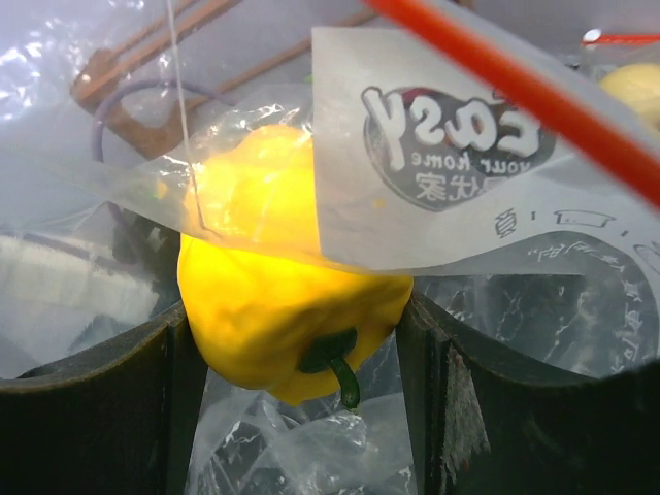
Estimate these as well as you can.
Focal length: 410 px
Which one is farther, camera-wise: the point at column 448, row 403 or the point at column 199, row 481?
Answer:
the point at column 199, row 481
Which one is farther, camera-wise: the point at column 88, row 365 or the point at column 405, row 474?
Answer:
the point at column 405, row 474
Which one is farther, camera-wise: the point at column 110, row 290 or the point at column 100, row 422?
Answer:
the point at column 110, row 290
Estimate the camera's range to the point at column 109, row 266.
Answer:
36.2 cm
